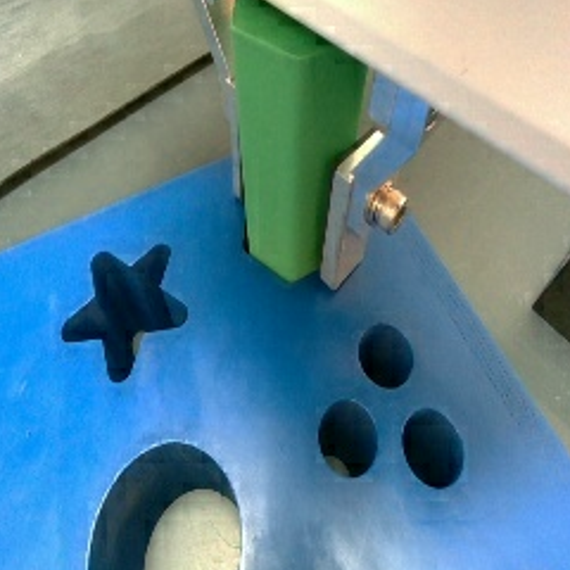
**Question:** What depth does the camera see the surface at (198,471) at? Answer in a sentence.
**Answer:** The range from the camera to the surface at (198,471) is 13.6 centimetres.

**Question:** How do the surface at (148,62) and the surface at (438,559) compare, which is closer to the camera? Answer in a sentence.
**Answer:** For the surface at (148,62) versus the surface at (438,559), closer to the camera is the surface at (438,559).

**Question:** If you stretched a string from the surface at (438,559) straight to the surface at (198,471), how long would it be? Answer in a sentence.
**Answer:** The Euclidean distance from the surface at (438,559) to the surface at (198,471) measures 8.2 centimetres.

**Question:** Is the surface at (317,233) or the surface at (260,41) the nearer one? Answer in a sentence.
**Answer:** Between the surface at (317,233) and the surface at (260,41), the one that comes first in depth is the surface at (260,41).

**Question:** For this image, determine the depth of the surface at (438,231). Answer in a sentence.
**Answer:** The camera is separated from the surface at (438,231) by 22.1 centimetres.

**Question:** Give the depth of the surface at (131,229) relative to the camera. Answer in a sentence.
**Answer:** The distance between the camera and the surface at (131,229) comes out to 15.8 centimetres.

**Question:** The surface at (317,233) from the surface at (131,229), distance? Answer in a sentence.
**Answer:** As the crow flies, the surface at (317,233) to the surface at (131,229) is 8.1 centimetres.

